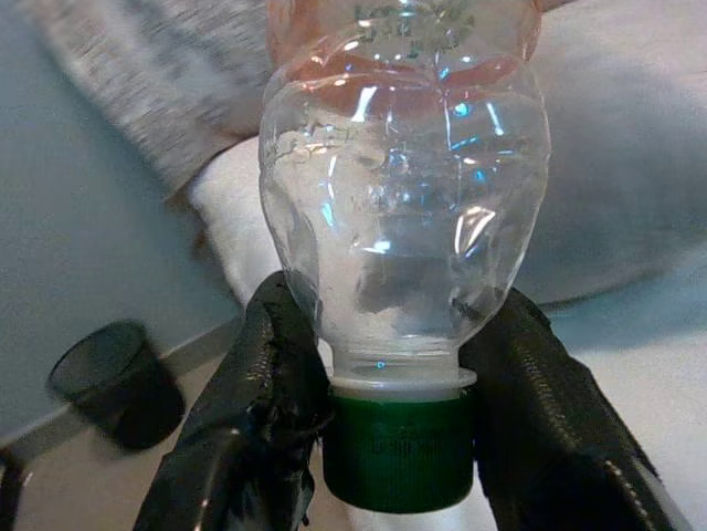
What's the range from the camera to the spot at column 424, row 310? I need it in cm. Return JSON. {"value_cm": 7.3}
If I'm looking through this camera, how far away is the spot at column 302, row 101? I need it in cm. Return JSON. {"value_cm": 8.4}
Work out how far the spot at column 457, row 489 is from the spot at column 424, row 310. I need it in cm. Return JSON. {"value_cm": 2.8}
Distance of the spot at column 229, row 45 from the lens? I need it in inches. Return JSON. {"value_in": 35.3}
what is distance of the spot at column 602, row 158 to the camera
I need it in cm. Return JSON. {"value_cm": 23.2}
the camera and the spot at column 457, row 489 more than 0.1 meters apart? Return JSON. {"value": false}
